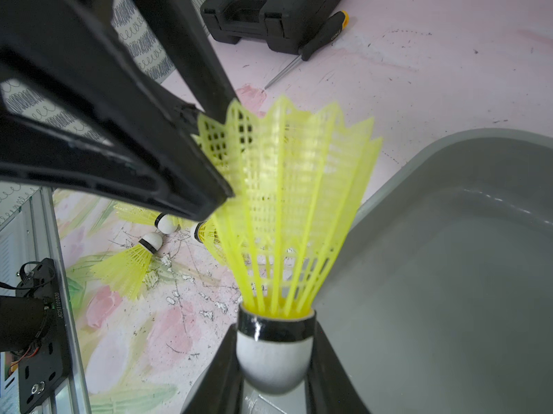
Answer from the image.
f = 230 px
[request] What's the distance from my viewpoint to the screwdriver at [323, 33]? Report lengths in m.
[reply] 0.350
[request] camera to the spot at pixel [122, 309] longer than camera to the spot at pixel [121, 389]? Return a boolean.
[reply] True
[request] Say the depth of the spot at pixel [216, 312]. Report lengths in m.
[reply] 0.261
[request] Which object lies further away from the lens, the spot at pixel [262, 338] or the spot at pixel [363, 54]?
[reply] spot at pixel [363, 54]
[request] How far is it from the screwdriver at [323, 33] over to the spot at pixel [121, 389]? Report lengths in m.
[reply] 0.514
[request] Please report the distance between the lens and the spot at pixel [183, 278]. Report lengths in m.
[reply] 0.293
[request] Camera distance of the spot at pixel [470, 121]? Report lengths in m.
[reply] 0.249
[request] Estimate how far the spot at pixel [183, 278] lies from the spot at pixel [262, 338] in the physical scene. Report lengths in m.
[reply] 0.257
